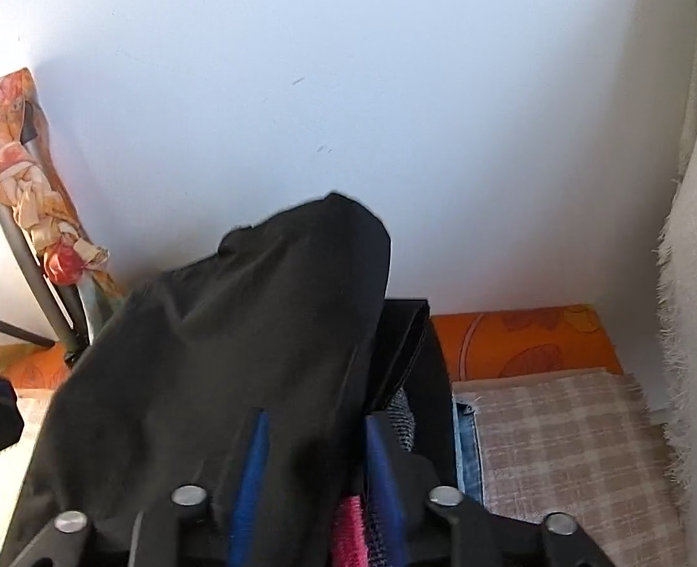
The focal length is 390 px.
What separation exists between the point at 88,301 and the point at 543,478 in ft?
1.246

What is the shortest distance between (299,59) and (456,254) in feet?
0.615

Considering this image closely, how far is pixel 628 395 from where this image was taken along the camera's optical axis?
27.4cm

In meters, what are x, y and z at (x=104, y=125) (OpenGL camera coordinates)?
(-0.160, 0.113, -0.214)

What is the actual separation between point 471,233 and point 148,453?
26.2cm

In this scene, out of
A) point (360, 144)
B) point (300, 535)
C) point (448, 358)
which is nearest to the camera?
point (300, 535)

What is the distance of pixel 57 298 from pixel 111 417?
7.35 inches

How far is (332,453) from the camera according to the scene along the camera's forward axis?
0.109 m

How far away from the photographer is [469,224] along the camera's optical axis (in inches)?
11.36

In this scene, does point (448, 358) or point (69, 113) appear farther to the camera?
point (448, 358)

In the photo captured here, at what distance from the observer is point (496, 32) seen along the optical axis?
0.615 ft

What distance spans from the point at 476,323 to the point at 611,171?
0.619 feet

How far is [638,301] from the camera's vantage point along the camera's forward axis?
1.091 feet

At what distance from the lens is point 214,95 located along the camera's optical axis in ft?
0.699

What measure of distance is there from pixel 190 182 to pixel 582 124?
0.277 metres

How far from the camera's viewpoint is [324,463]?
107mm

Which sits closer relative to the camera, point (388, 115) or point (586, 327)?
point (388, 115)

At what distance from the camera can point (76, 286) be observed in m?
0.262

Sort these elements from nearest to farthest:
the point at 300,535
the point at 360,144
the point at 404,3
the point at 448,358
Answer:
the point at 300,535 < the point at 404,3 < the point at 360,144 < the point at 448,358

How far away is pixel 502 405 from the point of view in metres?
0.290

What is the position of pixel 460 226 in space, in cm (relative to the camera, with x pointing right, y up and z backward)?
(8.5, 4.4, -28.9)

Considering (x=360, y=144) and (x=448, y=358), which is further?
(x=448, y=358)

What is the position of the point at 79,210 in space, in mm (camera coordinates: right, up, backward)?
(-216, 66, -263)
